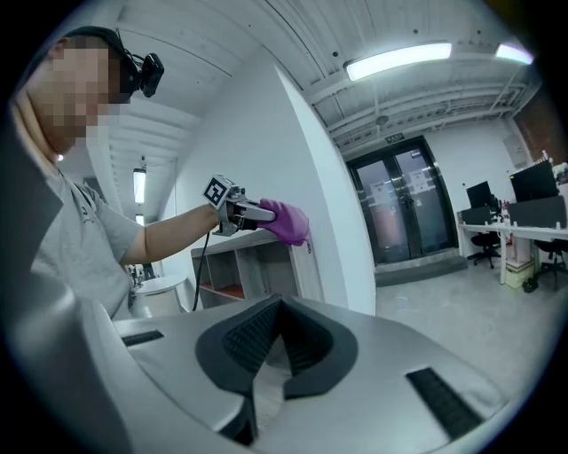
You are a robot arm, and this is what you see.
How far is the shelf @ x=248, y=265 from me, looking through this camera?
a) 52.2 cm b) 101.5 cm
a
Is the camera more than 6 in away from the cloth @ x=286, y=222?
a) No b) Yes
b
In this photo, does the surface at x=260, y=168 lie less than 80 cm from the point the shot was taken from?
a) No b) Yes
b
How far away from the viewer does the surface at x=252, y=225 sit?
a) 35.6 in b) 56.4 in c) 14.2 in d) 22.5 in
c
